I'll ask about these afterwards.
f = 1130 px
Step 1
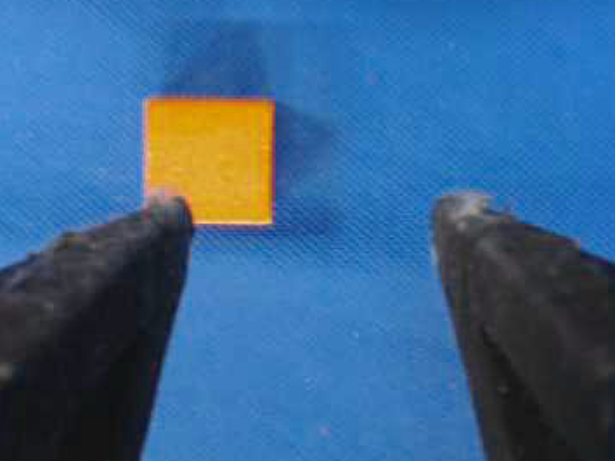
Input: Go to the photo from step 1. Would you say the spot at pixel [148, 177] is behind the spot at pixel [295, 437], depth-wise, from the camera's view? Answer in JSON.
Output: {"estimate": false}
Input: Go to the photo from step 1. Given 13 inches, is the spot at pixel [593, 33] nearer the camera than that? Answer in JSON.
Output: {"estimate": true}
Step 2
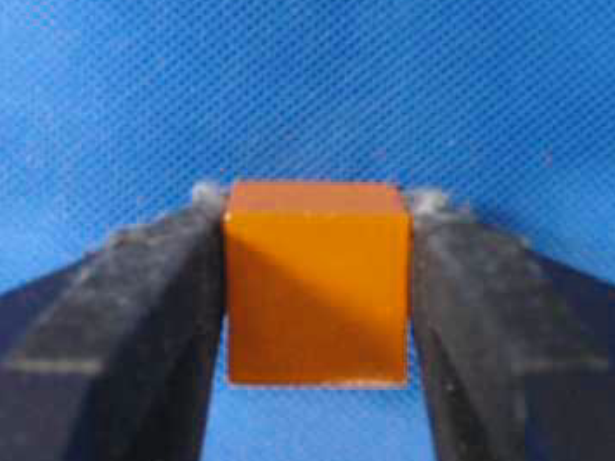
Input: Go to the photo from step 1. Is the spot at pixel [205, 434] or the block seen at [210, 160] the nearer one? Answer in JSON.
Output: {"estimate": "block seen at [210, 160]"}
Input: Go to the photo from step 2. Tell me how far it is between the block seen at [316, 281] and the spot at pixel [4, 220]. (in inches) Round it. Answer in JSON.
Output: {"estimate_in": 2}
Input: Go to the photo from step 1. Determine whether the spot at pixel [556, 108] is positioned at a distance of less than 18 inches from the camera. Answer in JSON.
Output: {"estimate": true}
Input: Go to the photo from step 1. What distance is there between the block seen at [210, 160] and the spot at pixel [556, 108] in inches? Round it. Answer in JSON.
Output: {"estimate_in": 3}
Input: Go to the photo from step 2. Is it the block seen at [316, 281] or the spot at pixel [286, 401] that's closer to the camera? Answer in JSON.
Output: {"estimate": "block seen at [316, 281]"}
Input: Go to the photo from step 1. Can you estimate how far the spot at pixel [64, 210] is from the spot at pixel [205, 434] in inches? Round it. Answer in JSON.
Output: {"estimate_in": 2}
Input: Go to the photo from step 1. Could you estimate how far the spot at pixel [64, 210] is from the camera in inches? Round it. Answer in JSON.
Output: {"estimate_in": 10}
